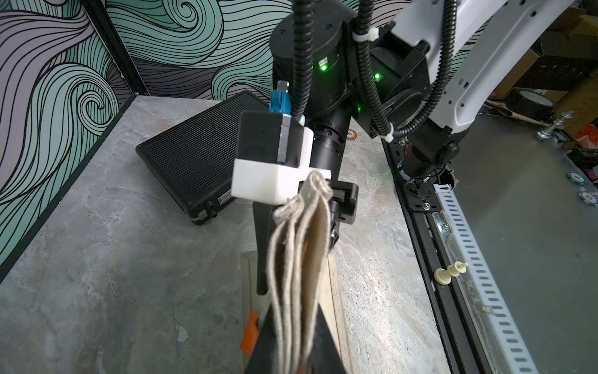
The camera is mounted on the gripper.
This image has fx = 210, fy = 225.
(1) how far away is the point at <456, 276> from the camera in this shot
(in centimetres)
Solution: 37.2 cm
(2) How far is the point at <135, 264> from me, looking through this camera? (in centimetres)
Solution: 36.3 cm
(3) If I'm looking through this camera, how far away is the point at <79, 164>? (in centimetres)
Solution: 47.8 cm
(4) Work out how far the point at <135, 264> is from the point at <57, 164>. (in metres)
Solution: 0.295 m
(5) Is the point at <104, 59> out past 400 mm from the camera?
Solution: yep
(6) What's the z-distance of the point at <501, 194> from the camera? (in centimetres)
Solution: 47.4 cm
